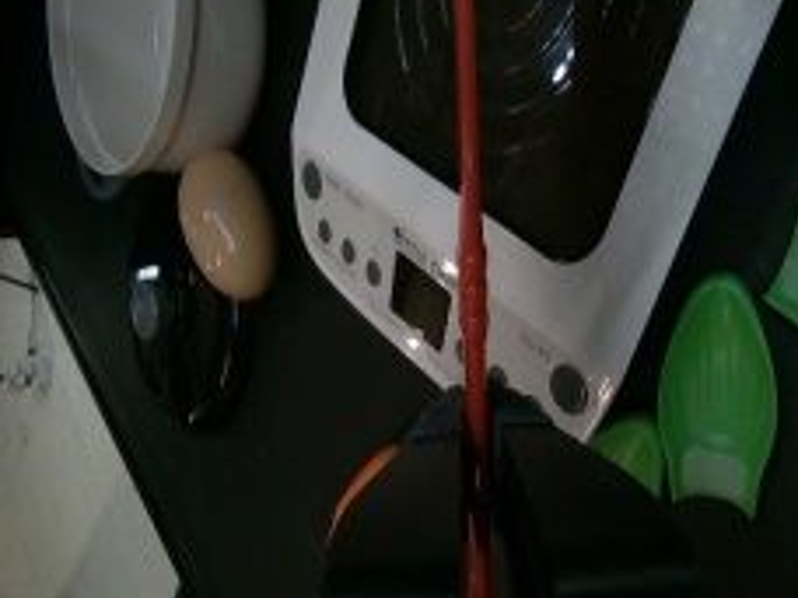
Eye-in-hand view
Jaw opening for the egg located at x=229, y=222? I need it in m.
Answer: It measures about 0.038 m.
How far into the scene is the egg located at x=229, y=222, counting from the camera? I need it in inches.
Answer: Looks like 9.9 in.
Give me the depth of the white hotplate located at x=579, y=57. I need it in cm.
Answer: It's about 16.0 cm away.
